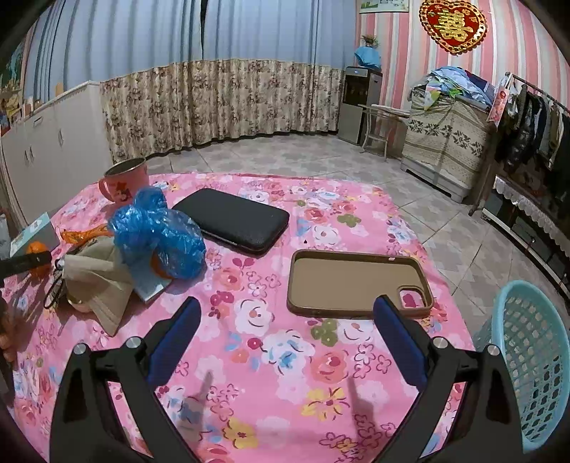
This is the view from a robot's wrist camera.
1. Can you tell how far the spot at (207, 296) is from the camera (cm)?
19 centimetres from the camera.
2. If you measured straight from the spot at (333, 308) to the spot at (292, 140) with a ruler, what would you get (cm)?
~246 centimetres
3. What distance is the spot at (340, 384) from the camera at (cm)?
Roughly 13 centimetres.
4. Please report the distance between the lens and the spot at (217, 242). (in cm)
Its depth is about 25 centimetres.
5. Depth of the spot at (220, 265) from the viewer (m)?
That's 0.22 metres.
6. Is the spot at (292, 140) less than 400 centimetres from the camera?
yes
